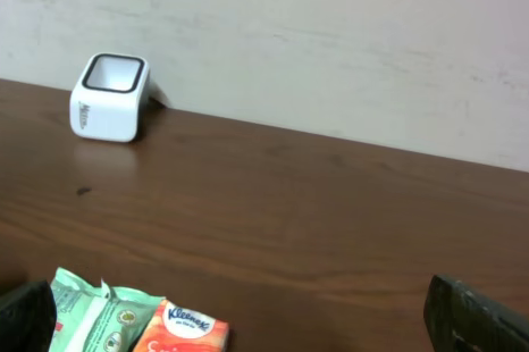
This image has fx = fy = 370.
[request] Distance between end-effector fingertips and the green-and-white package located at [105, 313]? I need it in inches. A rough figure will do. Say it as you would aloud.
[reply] seven inches
